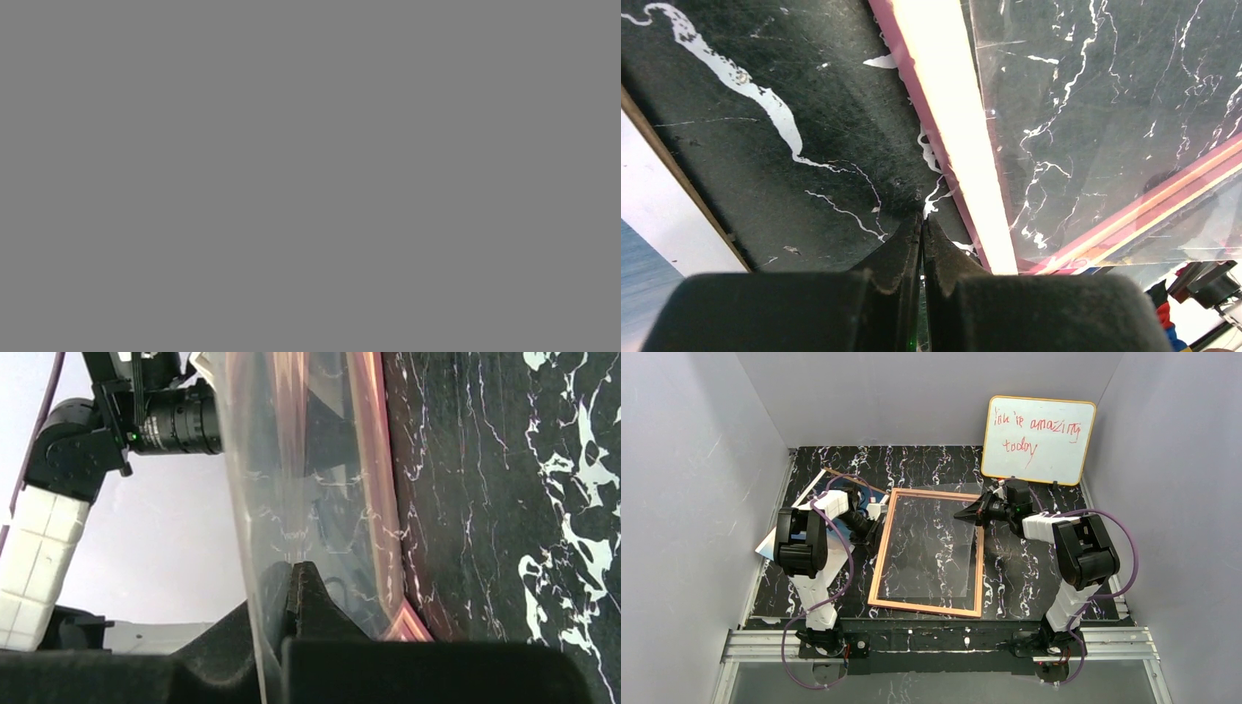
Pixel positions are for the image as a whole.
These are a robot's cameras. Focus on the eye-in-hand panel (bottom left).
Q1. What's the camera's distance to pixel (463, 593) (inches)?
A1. 13.4 inches

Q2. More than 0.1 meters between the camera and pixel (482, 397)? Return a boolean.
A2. true

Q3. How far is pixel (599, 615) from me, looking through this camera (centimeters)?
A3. 20.0 centimeters

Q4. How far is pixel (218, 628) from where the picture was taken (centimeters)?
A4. 9.2 centimeters

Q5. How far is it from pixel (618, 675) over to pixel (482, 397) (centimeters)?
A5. 13.5 centimeters

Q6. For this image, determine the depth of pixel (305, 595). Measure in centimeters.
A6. 11.0 centimeters

